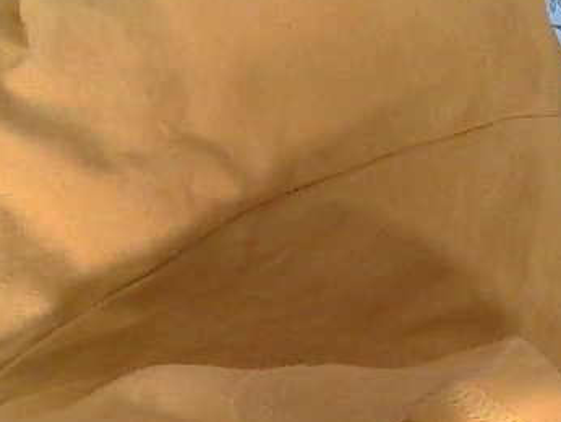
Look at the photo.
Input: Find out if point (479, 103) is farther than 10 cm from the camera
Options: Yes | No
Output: Yes
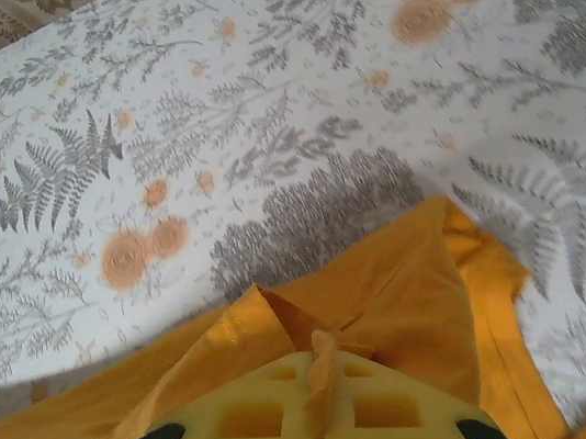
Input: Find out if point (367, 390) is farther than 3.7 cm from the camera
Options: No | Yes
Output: Yes
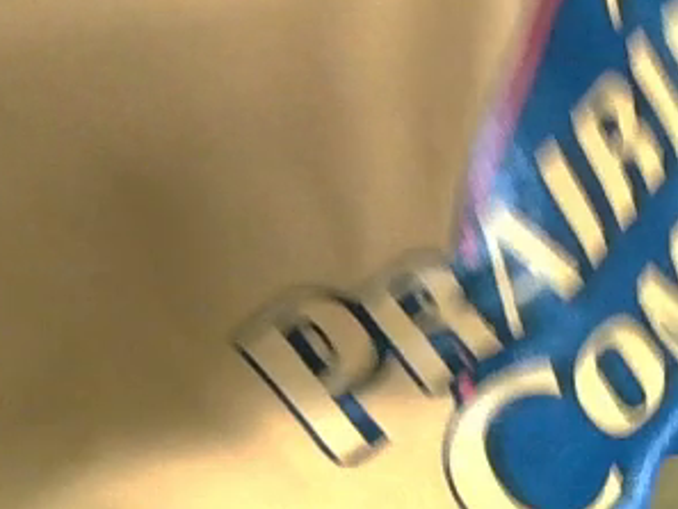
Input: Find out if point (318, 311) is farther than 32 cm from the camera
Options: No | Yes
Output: No
